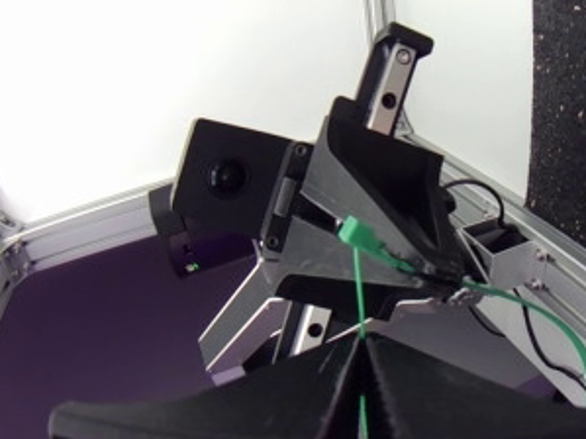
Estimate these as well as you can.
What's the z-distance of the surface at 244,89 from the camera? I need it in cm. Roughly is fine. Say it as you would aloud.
seventy-three centimetres
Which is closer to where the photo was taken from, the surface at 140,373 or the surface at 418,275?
the surface at 418,275
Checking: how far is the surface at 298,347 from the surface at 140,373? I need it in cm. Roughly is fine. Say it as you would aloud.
one hundred fifty-four centimetres
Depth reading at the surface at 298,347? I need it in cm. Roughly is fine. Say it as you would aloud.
nineteen centimetres
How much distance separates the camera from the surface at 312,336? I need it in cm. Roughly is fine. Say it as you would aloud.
eighteen centimetres
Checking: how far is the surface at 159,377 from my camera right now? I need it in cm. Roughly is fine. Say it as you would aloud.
one hundred fifty centimetres
